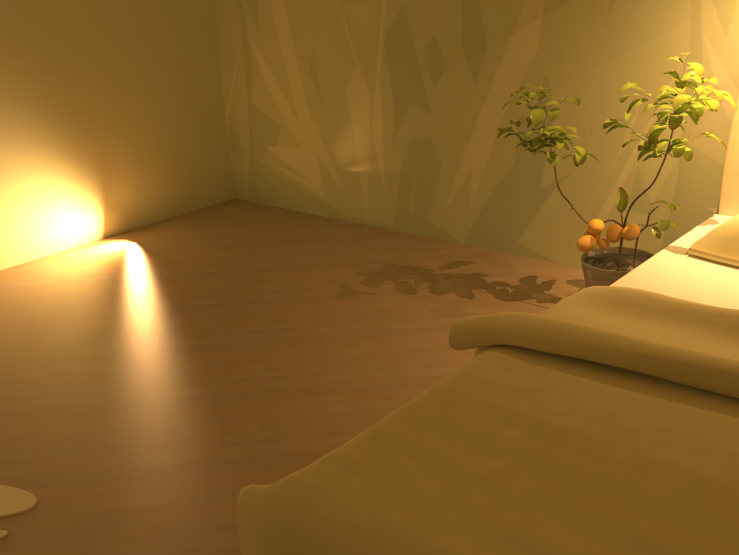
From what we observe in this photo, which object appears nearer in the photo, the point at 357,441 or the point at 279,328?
the point at 357,441

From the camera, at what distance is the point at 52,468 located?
2.38 m

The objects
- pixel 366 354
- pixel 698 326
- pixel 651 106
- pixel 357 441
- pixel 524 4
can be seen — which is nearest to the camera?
pixel 357 441

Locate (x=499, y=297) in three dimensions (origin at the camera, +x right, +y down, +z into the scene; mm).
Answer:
(509, 79, 3365)

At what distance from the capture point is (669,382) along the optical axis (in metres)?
1.78

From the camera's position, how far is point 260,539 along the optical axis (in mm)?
1468

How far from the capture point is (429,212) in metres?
4.07

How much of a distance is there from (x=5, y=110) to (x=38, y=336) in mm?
1221

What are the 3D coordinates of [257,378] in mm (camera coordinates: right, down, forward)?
(-367, 330, 2824)

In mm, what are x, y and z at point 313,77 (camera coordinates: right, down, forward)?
(-281, -1005, 4301)

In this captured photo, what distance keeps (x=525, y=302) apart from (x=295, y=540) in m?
2.04

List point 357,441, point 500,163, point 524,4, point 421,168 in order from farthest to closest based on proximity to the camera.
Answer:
point 421,168, point 500,163, point 524,4, point 357,441

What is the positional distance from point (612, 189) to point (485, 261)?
0.64m

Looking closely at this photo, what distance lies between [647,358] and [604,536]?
529mm

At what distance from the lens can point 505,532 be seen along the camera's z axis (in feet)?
4.42

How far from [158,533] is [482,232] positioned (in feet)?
7.38

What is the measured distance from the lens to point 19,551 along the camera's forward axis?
204cm

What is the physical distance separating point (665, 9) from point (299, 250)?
190 centimetres

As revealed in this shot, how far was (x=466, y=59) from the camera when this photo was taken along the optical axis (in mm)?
3683

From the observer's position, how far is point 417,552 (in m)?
1.32

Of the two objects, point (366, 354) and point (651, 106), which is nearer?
point (651, 106)

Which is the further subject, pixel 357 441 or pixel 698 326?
pixel 698 326

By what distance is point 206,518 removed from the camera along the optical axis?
2.13m
